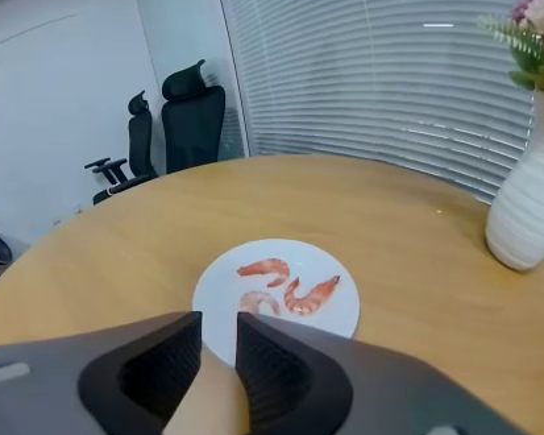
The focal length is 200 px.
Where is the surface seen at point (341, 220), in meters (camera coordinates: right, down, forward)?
(0.099, 0.005, 0.285)

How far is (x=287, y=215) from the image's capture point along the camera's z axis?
0.998 feet

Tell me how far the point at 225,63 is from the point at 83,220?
787 mm

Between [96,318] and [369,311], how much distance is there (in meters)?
0.270

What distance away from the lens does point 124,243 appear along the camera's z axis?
0.842 ft

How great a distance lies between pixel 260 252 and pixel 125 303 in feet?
0.529

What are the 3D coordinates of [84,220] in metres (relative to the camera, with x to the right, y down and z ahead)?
(-0.429, 0.008, 0.331)

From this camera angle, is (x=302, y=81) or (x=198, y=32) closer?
(x=302, y=81)

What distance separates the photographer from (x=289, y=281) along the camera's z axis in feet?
0.627

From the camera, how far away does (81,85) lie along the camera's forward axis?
3.056 ft

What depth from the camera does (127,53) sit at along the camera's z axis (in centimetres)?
105.9

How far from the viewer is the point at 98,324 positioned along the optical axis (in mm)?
138

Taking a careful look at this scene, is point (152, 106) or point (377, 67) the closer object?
point (377, 67)

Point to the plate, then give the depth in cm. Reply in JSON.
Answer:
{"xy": [277, 285], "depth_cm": 18.8}

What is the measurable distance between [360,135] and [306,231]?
0.386 m

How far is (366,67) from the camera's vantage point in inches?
15.95

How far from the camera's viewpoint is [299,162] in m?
0.519

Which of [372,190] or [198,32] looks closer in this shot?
[372,190]
